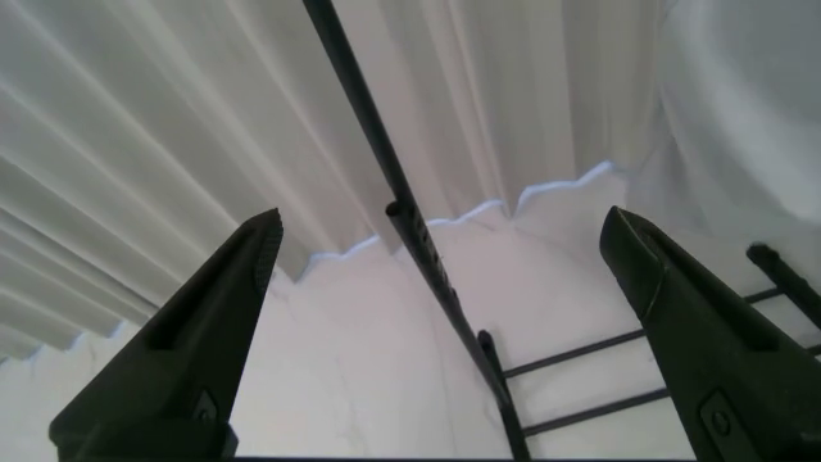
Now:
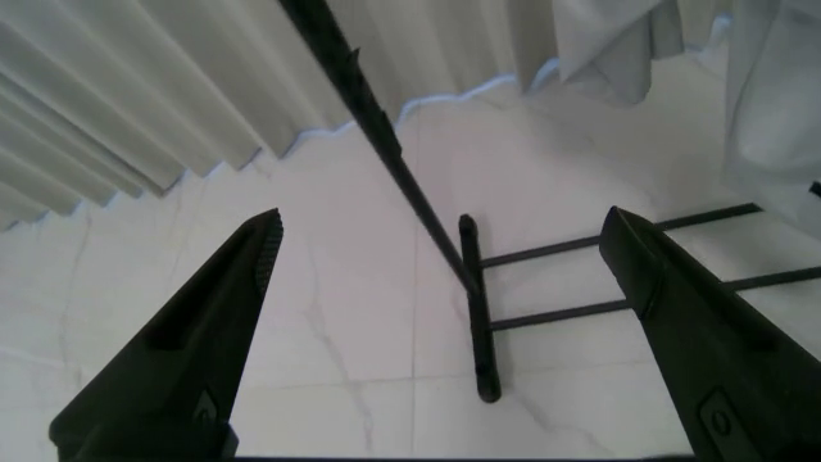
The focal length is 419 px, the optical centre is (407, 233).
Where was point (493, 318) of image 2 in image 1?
[523, 425]
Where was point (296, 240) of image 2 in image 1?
[325, 362]
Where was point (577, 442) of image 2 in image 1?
out of view
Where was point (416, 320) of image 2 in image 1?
[455, 432]
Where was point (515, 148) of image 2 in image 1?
[512, 264]
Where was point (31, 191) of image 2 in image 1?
[31, 329]
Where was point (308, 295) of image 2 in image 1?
[346, 417]
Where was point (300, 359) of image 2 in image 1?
out of view
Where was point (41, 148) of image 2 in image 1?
[55, 289]
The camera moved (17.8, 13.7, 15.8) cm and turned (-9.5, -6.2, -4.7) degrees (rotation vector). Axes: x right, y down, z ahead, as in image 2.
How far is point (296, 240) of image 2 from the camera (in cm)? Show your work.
Match in image 1: (325, 362)
Lens distortion: small
Without the rotation = (325, 362) rotated by (9.5, 6.2, 4.7) degrees = (366, 283)
Disparity in x = 366 − 296 = 70 px
Pixels from centre = 366 − 407 = -41 px
Depth = (focal length × move right − pixels from centre × move ahead) ÷ disparity = (419 × 17.8 − (-41) × 15.8) ÷ 70 = (7458.2 − (-647.8)) ÷ 70 = 8106 ÷ 70 = 115.8 cm
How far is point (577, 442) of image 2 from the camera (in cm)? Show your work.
Match in image 1: out of view, so can't triangulate
Depth by eye ≈ 69.2 cm
